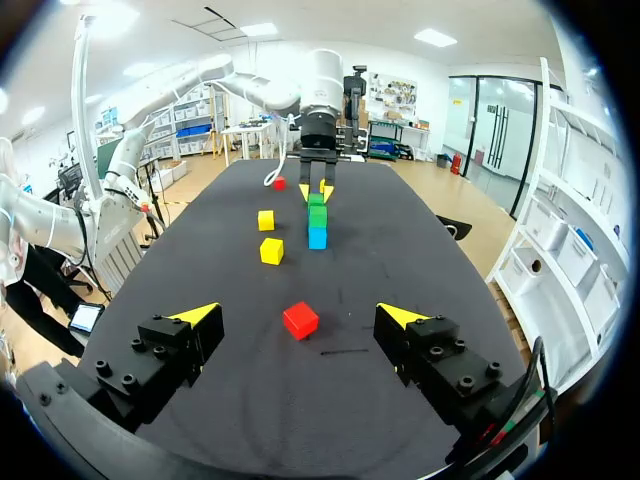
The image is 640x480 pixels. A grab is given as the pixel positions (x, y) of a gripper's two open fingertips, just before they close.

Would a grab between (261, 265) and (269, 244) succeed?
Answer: Yes

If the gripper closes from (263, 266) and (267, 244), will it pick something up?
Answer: Yes

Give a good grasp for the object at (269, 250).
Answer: [[258, 253], [287, 257]]

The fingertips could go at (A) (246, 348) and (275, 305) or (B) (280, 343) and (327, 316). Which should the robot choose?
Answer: B

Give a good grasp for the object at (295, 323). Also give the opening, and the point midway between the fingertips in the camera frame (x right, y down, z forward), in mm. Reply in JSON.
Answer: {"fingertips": [[277, 335], [323, 315]], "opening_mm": 65, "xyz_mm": [-6, 115, 243]}

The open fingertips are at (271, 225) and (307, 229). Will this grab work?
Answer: No

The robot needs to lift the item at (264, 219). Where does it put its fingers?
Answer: [[250, 221], [282, 227]]

